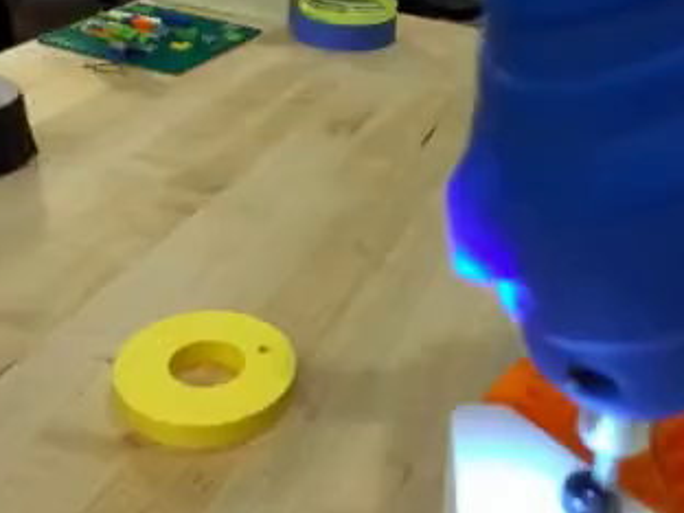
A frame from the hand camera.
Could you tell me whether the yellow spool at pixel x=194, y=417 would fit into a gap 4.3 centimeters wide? No
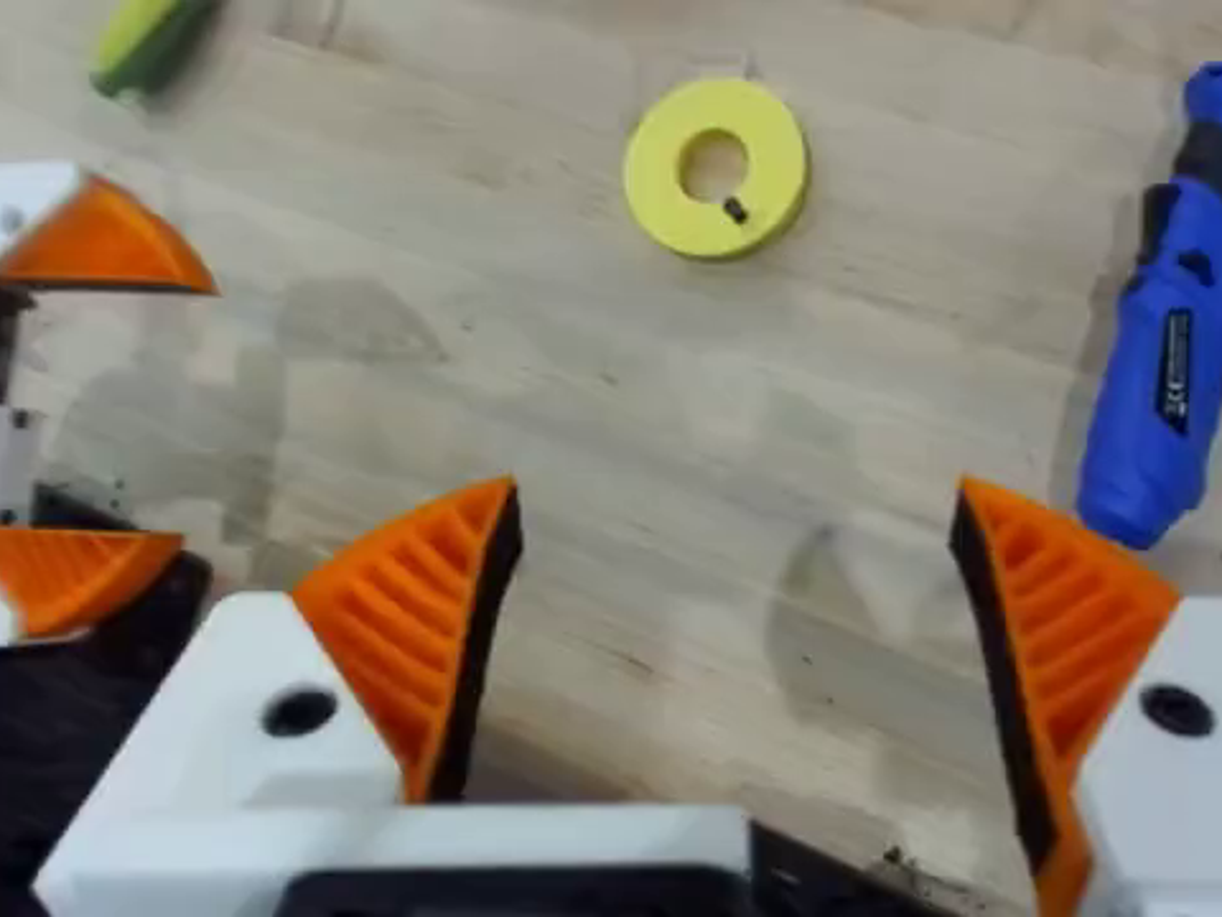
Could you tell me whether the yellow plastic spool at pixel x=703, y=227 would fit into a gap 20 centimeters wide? Yes
